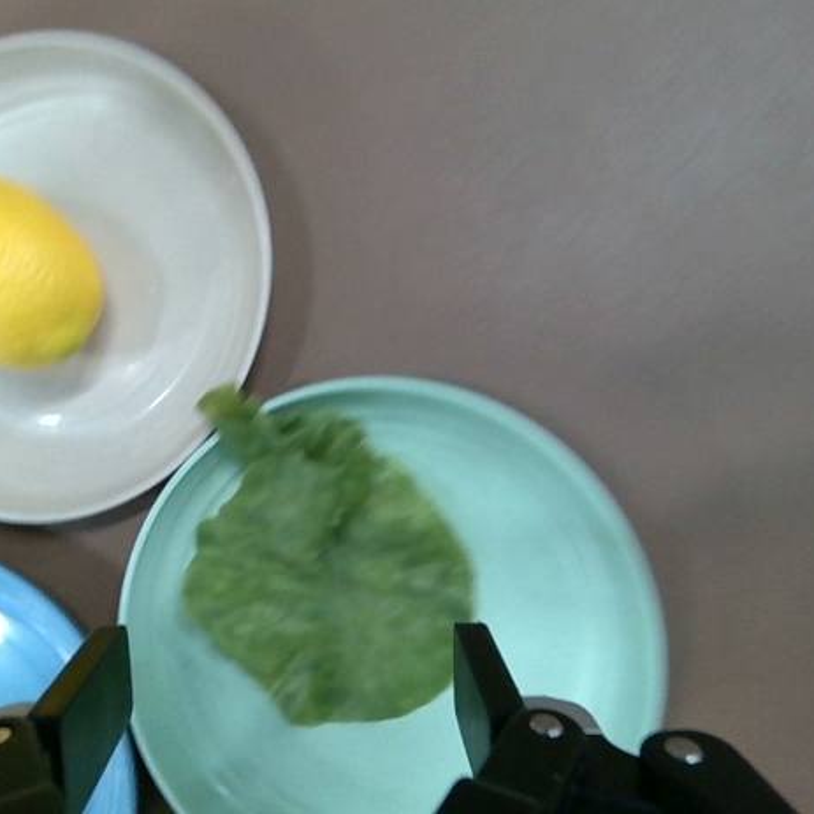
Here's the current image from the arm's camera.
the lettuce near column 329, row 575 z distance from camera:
25.4 cm
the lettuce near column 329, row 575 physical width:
10.5 cm
